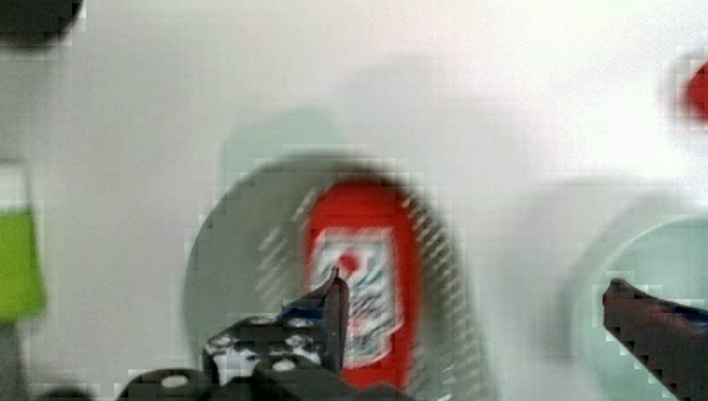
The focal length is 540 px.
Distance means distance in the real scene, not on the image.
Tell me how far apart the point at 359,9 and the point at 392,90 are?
2.20 inches

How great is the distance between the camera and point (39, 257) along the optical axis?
31.2cm

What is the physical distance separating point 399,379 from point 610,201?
0.187 m

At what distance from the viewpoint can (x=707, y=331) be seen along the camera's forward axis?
4.76 inches

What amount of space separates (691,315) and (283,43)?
0.277m

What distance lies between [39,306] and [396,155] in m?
0.228

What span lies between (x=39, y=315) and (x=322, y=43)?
0.231m

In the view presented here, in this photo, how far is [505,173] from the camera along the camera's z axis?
14.24 inches

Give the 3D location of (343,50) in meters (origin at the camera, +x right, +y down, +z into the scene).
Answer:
(-0.007, -0.096, 0.347)

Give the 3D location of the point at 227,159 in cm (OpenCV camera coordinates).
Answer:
(-7.7, -2.5, 33.3)

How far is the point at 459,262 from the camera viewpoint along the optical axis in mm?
357

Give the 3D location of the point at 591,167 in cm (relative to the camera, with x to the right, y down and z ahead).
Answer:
(16.2, -2.2, 36.6)

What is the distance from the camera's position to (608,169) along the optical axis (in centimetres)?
36.7

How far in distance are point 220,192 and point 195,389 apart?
0.807 feet

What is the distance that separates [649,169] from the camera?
366mm

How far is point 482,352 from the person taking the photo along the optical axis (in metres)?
0.360

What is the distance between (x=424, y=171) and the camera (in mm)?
354

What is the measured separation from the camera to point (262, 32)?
13.34 inches
